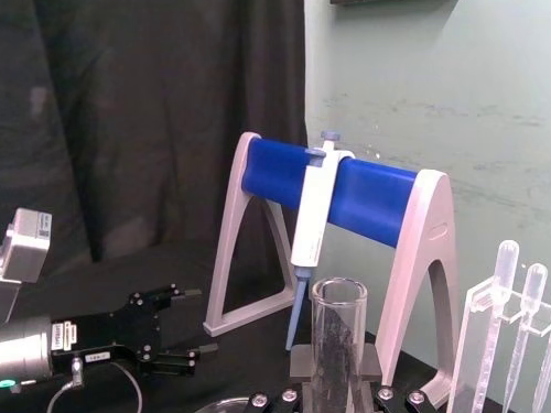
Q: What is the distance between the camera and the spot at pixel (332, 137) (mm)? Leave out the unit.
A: 422
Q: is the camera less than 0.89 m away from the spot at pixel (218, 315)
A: yep
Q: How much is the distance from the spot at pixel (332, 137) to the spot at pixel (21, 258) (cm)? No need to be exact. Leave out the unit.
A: 28
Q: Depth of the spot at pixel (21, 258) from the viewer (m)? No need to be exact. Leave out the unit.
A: 0.32
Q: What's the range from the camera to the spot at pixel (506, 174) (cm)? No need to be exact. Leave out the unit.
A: 70
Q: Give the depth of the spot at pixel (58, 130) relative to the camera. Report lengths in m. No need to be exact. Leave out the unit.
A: 0.74
